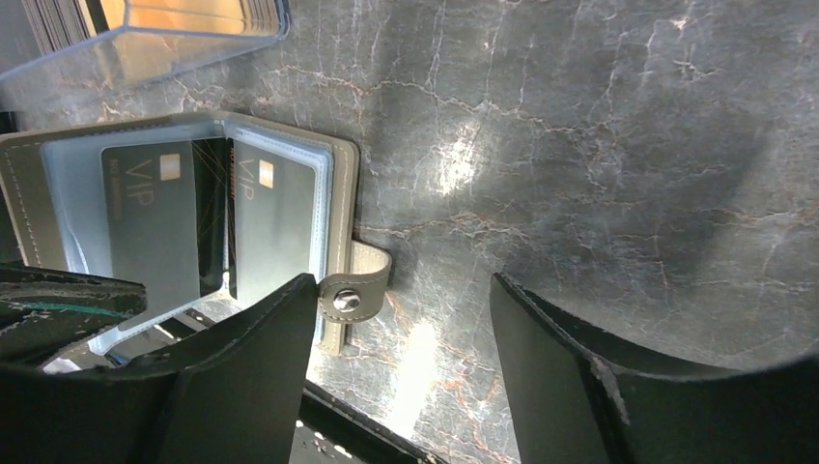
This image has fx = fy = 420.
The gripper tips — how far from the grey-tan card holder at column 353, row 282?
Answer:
About 0.020 metres
